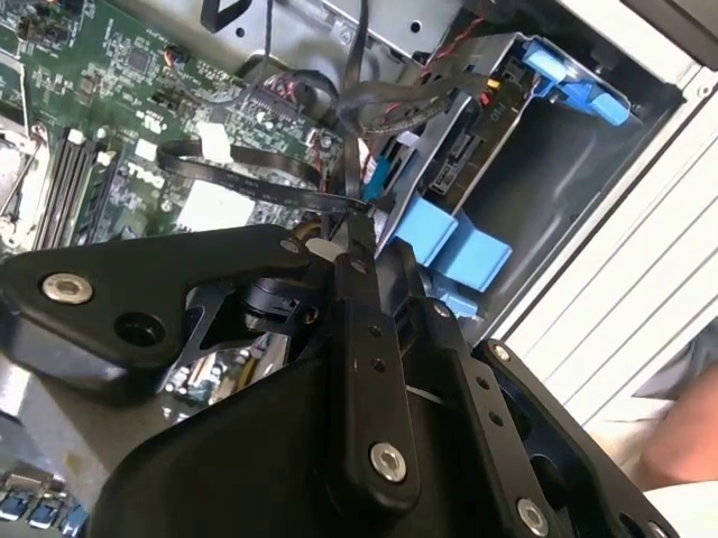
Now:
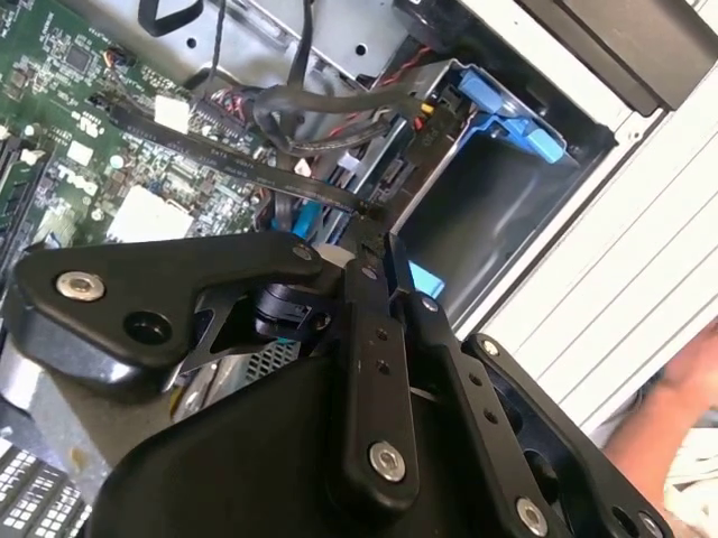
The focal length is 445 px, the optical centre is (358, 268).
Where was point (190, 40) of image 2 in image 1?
[238, 30]
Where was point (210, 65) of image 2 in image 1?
[261, 53]
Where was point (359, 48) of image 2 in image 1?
[414, 26]
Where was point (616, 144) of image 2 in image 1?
[684, 101]
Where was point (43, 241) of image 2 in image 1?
[120, 234]
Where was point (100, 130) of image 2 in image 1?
[163, 126]
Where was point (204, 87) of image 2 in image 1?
[258, 75]
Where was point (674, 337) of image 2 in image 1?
out of view
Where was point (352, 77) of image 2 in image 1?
[408, 55]
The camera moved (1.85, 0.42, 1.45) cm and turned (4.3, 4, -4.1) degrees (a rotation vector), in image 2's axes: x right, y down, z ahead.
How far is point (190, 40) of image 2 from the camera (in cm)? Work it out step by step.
Same point in image 1: (238, 30)
Lens distortion: small
Corrected for the turn = (238, 30) rotated by (-4.3, -4, 4.1) degrees = (225, 58)
Parallax in x = 225 - 190 = 35 px
Pixels from centre = 225 - 358 = -133 px
Depth = (focal length * move right - pixels from centre * move ahead) / parallax = (445 * 1.85 - (-133) * 1.45) / 35 = (823.25 - (-192.85)) / 35 = 1016.1 / 35 = 29.0 cm
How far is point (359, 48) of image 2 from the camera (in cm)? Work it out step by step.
Same point in image 1: (414, 26)
Lens distortion: small
Corrected for the turn = (414, 26) rotated by (-4.3, -4, 4.1) degrees = (396, 72)
Parallax in x = 396 - 359 = 37 px
Pixels from centre = 396 - 358 = 38 px
Depth = (focal length * move right - pixels from centre * move ahead) / parallax = (445 * 1.85 - 38 * 1.45) / 37 = (823.25 - 55.1) / 37 = 768.15 / 37 = 20.8 cm
